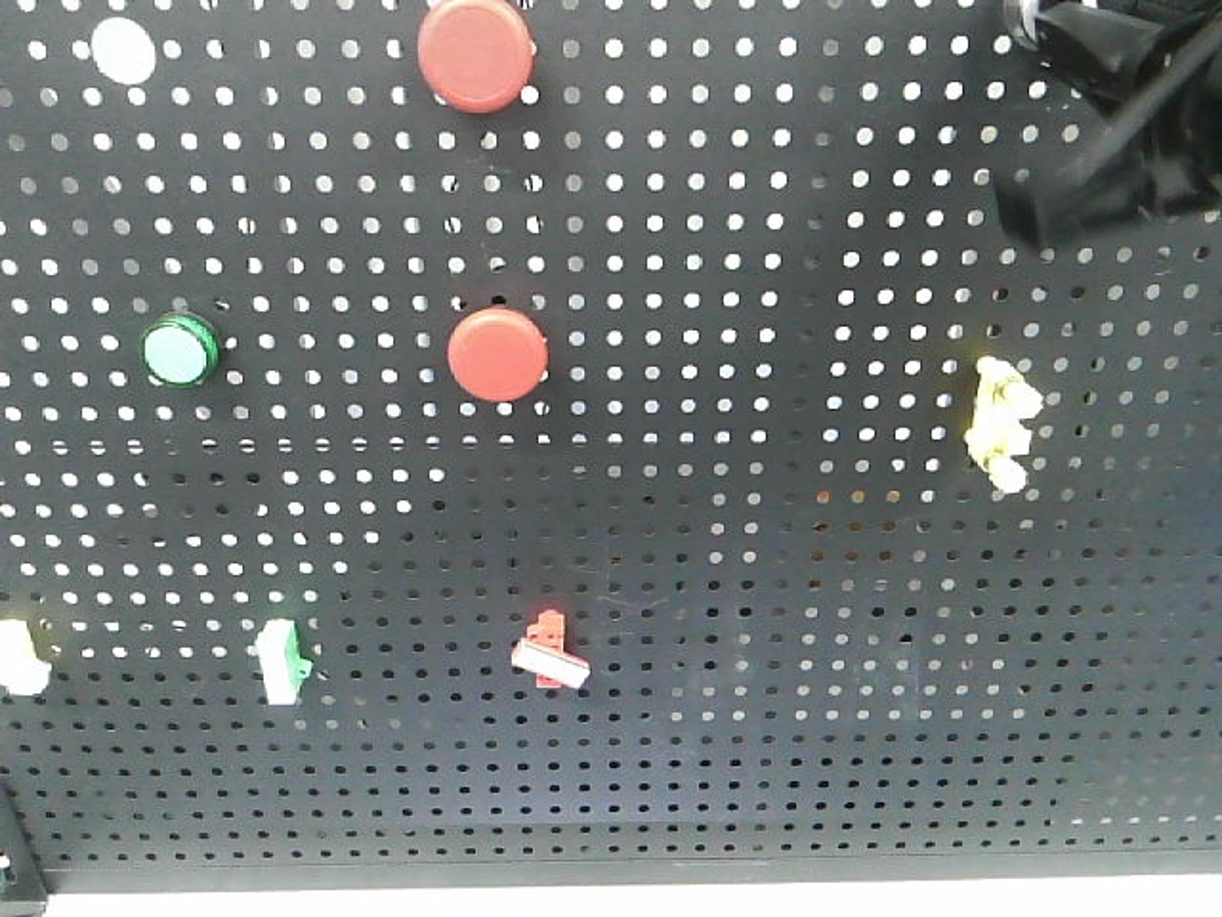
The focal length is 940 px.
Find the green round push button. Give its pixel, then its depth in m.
(180, 352), 0.374 m
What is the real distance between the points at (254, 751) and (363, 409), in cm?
21.0
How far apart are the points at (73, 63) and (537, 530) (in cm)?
25.4
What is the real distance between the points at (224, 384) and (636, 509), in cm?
18.5
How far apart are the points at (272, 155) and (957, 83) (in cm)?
26.0
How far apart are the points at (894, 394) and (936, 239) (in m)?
0.067
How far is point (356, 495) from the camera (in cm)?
41.6
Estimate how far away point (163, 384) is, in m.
0.395
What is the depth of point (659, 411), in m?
0.405
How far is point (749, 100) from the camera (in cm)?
35.2
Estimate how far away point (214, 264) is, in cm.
37.2
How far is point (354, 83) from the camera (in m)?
0.344
